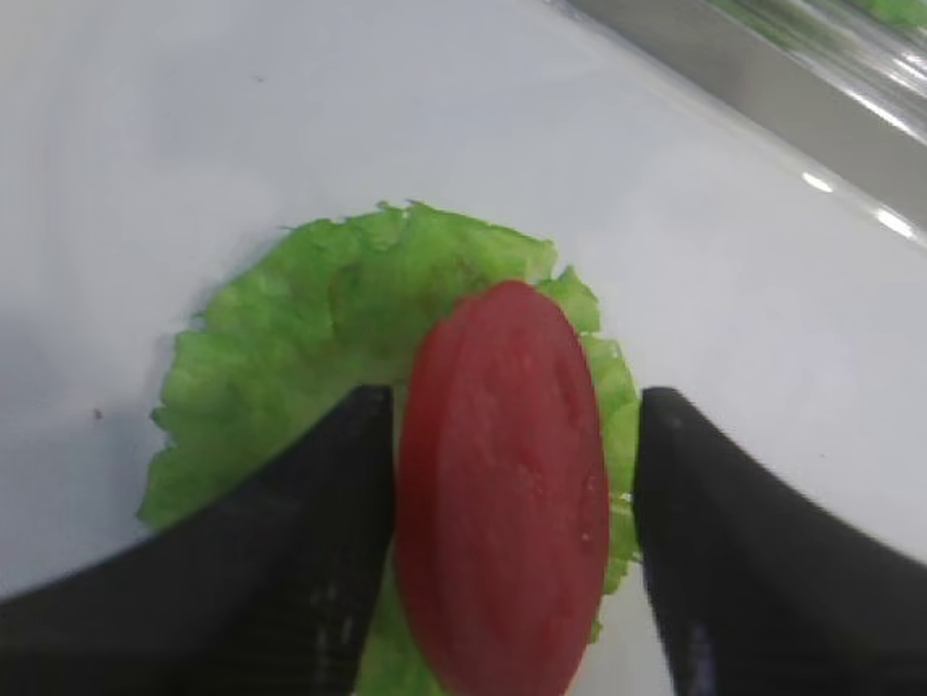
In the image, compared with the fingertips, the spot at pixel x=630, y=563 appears lower.
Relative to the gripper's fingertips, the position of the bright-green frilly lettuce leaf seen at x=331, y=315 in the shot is higher.
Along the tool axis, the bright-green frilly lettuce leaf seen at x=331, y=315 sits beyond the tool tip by 6.5 centimeters.
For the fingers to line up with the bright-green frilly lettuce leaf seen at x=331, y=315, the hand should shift 4.4 centimeters left.
